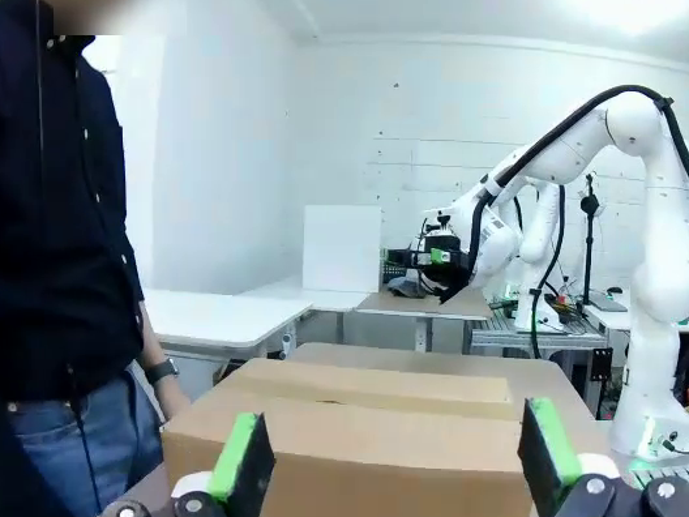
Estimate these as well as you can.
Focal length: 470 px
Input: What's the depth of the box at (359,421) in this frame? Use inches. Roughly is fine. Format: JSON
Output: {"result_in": 18}
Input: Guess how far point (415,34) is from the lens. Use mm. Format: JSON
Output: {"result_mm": 3236}
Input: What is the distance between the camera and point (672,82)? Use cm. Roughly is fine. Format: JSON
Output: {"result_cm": 295}
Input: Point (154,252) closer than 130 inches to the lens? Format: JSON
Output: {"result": true}
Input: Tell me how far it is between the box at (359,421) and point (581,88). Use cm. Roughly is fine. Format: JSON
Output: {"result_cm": 350}
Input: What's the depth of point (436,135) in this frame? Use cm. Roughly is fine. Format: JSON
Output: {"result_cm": 333}
